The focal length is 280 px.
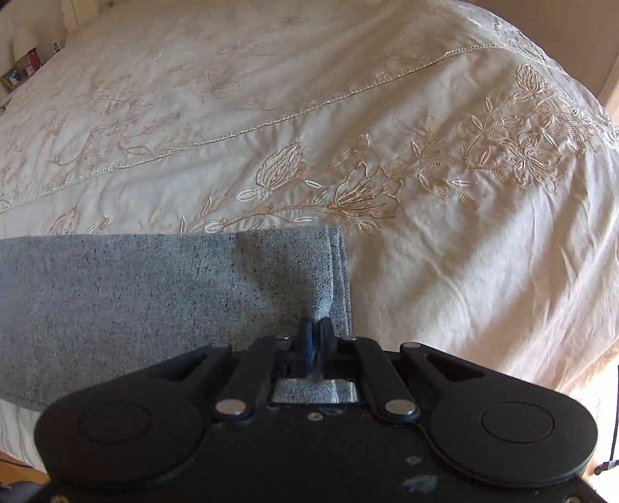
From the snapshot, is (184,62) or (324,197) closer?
(324,197)

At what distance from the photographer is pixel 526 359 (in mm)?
207

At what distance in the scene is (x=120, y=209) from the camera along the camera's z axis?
0.28m

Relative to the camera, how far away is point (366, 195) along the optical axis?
0.26 m

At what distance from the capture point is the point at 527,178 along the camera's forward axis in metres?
0.21

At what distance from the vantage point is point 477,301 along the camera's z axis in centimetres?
20.4

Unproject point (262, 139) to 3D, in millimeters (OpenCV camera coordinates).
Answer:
(-65, -129, 310)

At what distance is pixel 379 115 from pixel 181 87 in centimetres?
29.7

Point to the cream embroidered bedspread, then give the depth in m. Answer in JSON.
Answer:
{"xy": [387, 136], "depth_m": 0.274}

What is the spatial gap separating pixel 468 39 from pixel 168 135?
1.425ft

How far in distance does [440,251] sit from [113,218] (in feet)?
1.12

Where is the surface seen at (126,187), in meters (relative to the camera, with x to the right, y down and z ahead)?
(-0.236, -0.079, 0.290)

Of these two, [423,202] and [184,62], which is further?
[184,62]

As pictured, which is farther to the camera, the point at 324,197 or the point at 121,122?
the point at 121,122

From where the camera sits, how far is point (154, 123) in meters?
0.33

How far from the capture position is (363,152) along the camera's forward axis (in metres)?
0.28

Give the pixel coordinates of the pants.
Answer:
[155,294]

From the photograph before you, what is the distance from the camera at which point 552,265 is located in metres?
0.19

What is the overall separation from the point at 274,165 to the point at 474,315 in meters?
0.24
